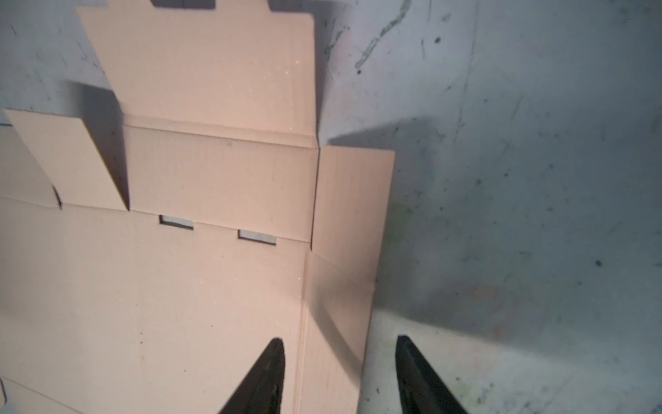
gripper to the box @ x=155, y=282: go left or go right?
left

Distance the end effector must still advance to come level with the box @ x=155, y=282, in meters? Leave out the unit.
0.042

